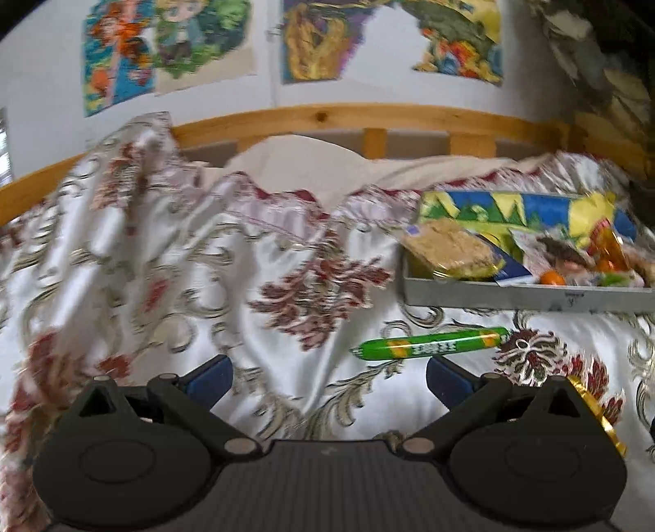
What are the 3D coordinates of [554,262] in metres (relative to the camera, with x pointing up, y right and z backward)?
(0.025, 0.261, -0.283)

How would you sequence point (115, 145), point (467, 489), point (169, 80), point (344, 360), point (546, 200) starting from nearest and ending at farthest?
1. point (467, 489)
2. point (344, 360)
3. point (115, 145)
4. point (546, 200)
5. point (169, 80)

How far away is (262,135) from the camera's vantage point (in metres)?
0.55

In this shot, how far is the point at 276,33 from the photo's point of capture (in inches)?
19.03

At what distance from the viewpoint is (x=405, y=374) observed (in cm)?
21.7

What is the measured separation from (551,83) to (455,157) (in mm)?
427

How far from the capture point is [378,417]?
0.18m

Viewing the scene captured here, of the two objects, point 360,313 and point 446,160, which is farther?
point 446,160

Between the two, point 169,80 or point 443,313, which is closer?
point 443,313

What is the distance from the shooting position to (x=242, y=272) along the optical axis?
0.33 m

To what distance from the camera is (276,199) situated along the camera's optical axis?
435 mm

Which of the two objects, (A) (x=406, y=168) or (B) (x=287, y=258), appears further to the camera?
(A) (x=406, y=168)

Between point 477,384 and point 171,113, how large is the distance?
0.77 meters

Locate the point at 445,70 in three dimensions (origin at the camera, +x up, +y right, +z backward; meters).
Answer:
(0.487, 0.261, -0.527)

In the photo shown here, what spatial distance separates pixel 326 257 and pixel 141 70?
679 millimetres

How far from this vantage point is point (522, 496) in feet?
0.12

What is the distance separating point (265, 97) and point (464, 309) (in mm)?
583

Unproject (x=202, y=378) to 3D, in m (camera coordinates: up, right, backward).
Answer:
(-0.036, -0.049, -0.104)

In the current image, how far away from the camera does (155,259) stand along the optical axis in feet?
1.07

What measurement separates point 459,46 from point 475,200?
0.42 metres

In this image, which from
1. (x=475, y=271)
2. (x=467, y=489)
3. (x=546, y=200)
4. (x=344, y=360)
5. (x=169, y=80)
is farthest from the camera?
(x=169, y=80)

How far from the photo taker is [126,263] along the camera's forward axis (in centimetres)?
30.3

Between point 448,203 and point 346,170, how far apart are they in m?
0.19
